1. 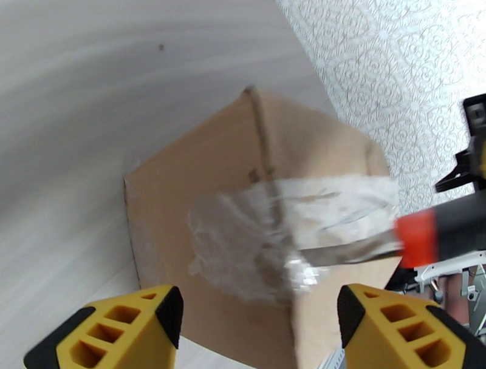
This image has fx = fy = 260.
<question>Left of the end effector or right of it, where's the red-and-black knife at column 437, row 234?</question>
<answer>right</answer>
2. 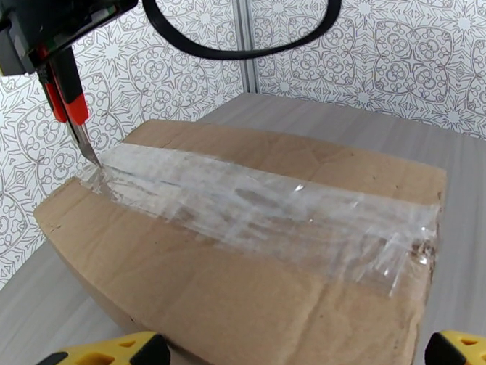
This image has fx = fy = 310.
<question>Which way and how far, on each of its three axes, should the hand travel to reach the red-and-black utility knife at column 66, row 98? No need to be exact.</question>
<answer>left 5 inches, up 3 inches, forward 3 inches</answer>
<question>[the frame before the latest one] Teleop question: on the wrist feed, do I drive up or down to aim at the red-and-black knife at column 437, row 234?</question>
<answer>up</answer>
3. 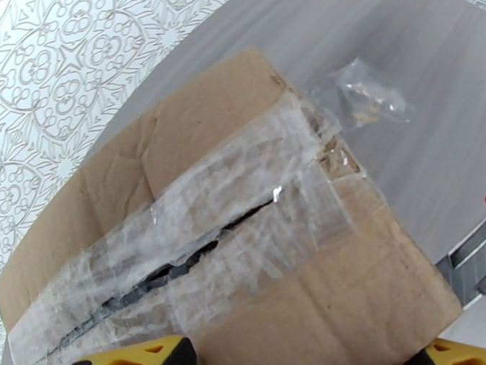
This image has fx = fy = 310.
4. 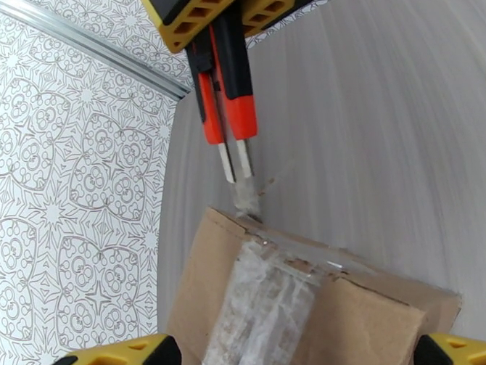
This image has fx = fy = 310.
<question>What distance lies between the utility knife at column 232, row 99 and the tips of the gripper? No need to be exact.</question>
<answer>4 inches</answer>
